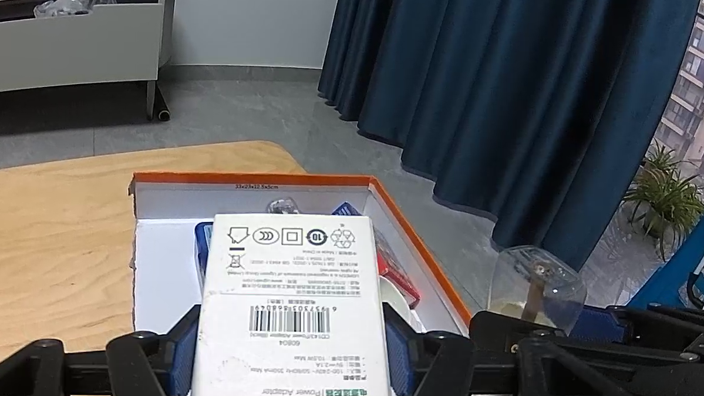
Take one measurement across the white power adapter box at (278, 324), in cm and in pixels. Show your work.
Physical size ≈ 5.6 cm
Opposite edges: (199, 323), (384, 327)
Size in the image = √((384 - 199)² + (327 - 323)²) = 185 px
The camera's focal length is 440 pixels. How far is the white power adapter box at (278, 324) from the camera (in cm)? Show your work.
Distance from the camera = focal length × physical size / size in the image = 440 × 5.6 / 185 = 13.3 cm
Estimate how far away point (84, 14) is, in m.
1.013
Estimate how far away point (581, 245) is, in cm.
83.2
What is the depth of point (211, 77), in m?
1.778
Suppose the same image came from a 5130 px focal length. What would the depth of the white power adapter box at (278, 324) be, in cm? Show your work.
Distance from the camera = focal length × physical size / size in the image = 5130 × 5.6 / 185 = 155.3 cm
